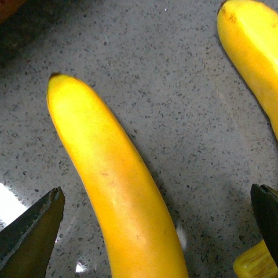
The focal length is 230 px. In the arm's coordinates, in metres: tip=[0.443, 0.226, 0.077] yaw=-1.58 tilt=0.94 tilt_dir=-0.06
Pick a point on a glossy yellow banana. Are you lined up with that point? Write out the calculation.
Glossy yellow banana: pixel (109, 174)
Where the gripper would land if lowered vertically: (147, 196)
Error right in the picture ~ -0.018 m
Error up in the picture ~ 0.010 m
Picture right, in the arm's axes = (cos(yaw), sin(yaw)) = (cos(-1.58), sin(-1.58)) = (-0.009, -1.000)
Picture up, in the arm's axes = (-sin(yaw), cos(yaw)) = (1.000, -0.009)
Move = error right * picture right + error up * picture up = -0.018 * (-0.009, -1.000) + 0.010 * (1.000, -0.009) = (0.010, 0.018) m
Goal = tip + move = (0.443, 0.226) + (0.010, 0.018) = (0.453, 0.244) m
Length of the move = sqrt(0.010**2 + 0.018**2) = 0.021 m
Lined up (within 0.02 m)? 0.021 >= 0.02, so no
